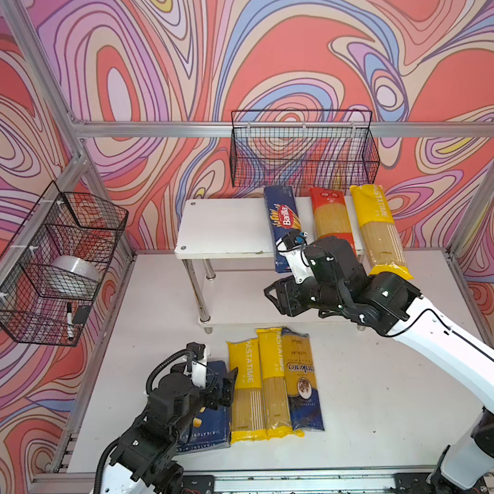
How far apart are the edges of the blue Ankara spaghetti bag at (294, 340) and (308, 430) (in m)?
0.241
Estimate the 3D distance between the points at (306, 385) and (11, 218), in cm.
77.4
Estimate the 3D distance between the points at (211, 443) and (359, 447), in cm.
35.3
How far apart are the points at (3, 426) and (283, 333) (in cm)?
66.0
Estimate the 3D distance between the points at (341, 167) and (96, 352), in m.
0.937
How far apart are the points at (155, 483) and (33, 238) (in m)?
0.564
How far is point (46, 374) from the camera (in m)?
0.821
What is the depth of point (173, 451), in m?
0.594
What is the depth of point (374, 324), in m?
0.475
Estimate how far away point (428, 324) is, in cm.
46.2
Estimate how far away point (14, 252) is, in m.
0.703
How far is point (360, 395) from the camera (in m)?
0.895
